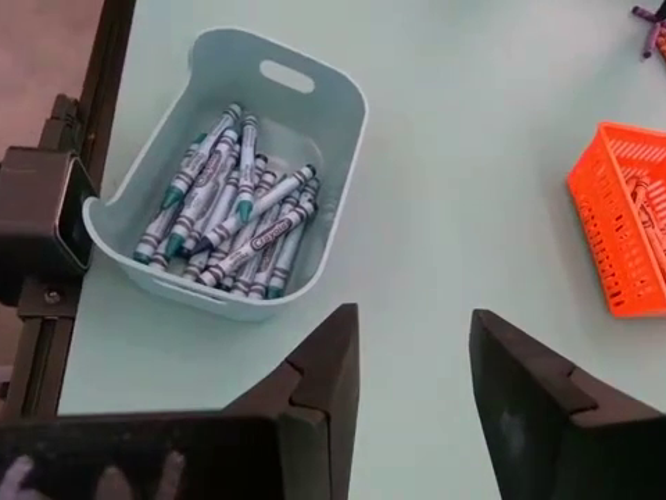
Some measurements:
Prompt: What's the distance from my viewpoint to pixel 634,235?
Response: 11.3 in.

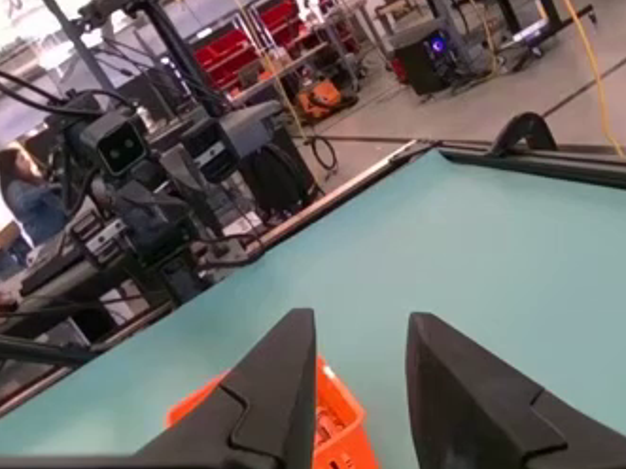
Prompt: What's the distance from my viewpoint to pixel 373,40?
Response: 193.8 in.

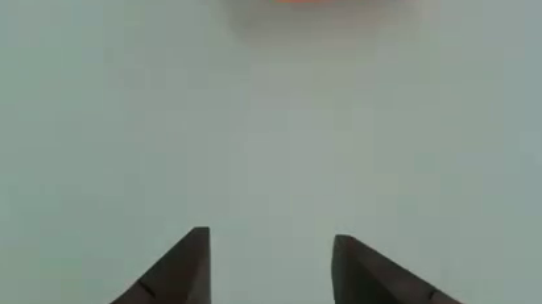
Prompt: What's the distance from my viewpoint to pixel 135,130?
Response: 8.8 in.

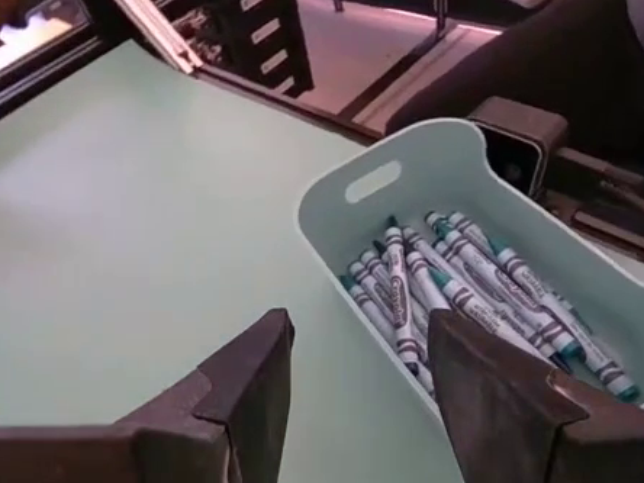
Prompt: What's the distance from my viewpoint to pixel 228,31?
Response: 22.2 in.

